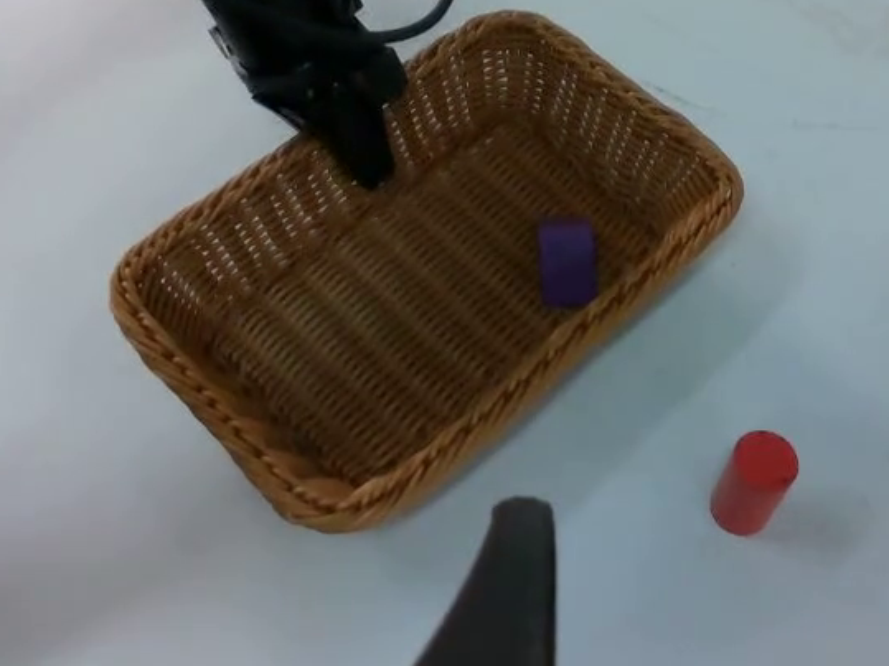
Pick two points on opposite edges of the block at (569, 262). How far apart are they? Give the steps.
Real span ~ 3.3 cm
Opposite edges: (537, 264), (598, 261)
Span in the image = sqrt((598 - 537)**2 + (264 - 261)**2) = 61 px
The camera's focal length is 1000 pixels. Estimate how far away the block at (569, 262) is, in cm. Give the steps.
Distance = focal length * real span / span in the image = 1000 * 3.3 / 61 = 54.1 cm
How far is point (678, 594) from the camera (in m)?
0.478
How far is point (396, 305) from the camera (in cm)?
55.4
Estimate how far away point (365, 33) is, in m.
0.483
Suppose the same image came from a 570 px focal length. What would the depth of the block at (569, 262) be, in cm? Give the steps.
Distance = focal length * real span / span in the image = 570 * 3.3 / 61 = 30.8 cm
